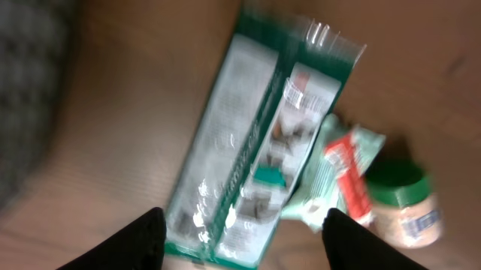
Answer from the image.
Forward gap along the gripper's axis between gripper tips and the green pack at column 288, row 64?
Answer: 19.9 cm.
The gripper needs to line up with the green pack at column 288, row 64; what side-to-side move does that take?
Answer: Right 4.9 cm.
